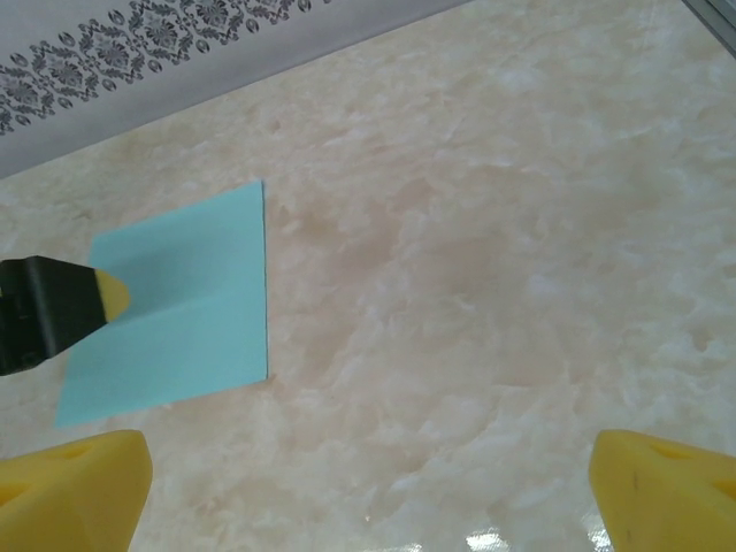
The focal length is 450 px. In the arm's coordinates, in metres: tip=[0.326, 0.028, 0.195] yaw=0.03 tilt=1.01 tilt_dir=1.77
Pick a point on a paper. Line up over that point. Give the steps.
Paper: at (188, 339)
Going straight down, the gripper lands at: (457, 510)
Error right in the picture: about -0.193 m
Error up in the picture: about 0.122 m
Picture right, in the arm's axes = (cos(yaw), sin(yaw)) = (cos(0.03), sin(0.03)) = (1.000, 0.030)
Picture up, in the arm's axes = (-sin(yaw), cos(yaw)) = (-0.030, 1.000)
Move = error right * picture right + error up * picture up = -0.193 * (1.000, 0.030) + 0.122 * (-0.030, 1.000) = (-0.197, 0.116) m
New position = tip + move = (0.326, 0.028) + (-0.197, 0.116) = (0.129, 0.144) m
Distance to move = sqrt((-0.197)^2 + 0.116^2) = 0.229 m
Lined up before moving (within 0.02 m)? 0.229 >= 0.02, so no
